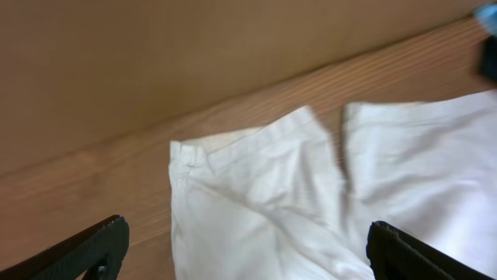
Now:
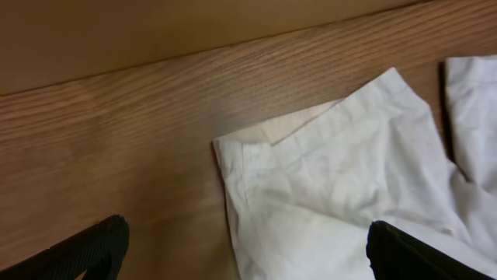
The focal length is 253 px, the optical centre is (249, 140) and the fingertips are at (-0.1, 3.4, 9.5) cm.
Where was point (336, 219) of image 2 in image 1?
[248, 208]
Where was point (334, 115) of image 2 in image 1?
[260, 136]
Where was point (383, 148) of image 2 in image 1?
[294, 162]
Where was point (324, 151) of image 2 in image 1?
[248, 160]
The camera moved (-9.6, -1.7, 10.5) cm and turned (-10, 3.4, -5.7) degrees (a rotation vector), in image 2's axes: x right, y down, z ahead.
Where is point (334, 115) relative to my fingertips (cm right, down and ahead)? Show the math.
In image 1: (260, 136)
Lens distortion: small
Without the rotation = (260, 136) rotated by (10, -3.4, 5.7) degrees = (248, 92)
Parallax in x = 248 − 334 = -86 px
Pixels from centre = 248 − 249 = -1 px
Depth = (focal length × move right − pixels from centre × move ahead) ÷ parallax = (253 × (-9.6) − (-1) × 10.5) ÷ (-86) = (-2428.8 − (-10.5)) ÷ (-86) = -2418.3 ÷ (-86) = 28.1 cm
Right of the camera = (x − centre x) × depth ÷ focal length = (334 − 249) × 28.1 ÷ 253 = 9.4 cm
Down from the camera = (y − centre y) × depth ÷ focal length = (115 − 140) × 28.1 ÷ 253 = -2.8 cm
From the fingertips = (right, down, depth) − fingertips = (9.4, -2.8, 28.1) − (-0.1, 3.4, 9.5) = (9.5, -6.2, 18.6) cm
Is that point where the fingertips would close? no
